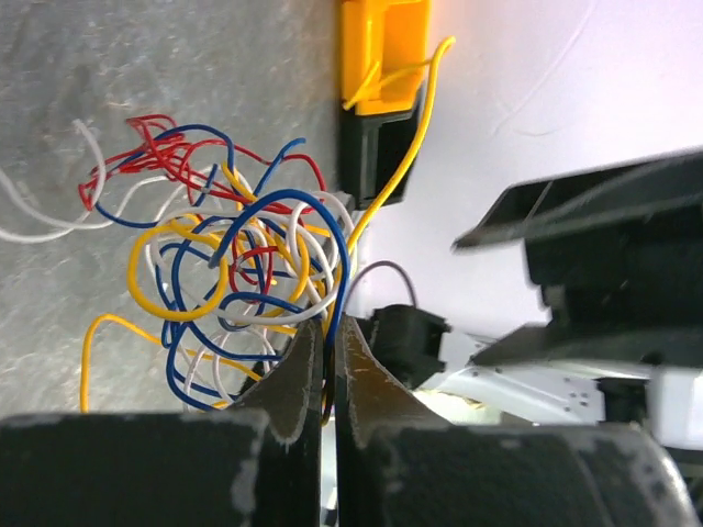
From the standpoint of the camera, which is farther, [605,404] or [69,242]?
[605,404]

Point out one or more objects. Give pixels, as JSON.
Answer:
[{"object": "cables", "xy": [224, 253]}]

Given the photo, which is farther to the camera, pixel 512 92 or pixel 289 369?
pixel 512 92

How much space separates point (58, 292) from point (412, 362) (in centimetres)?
35.8

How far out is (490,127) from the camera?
68.3cm

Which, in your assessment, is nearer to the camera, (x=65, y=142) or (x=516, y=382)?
(x=65, y=142)

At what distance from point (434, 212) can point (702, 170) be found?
1.880 feet

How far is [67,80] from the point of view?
18.1cm

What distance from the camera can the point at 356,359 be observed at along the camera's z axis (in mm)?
103

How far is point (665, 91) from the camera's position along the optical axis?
0.605 meters

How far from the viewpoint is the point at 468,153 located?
712 mm

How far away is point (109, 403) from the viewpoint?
0.771 feet

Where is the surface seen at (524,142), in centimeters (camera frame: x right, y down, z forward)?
(24.7, -17.4, 68.4)

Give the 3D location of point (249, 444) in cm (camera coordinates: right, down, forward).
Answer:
(-0.7, 1.2, 3.2)

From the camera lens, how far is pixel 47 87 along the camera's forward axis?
173 millimetres

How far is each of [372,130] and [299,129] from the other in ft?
0.441

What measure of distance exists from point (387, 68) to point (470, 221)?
27.5 centimetres

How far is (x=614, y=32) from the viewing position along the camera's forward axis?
0.583 meters
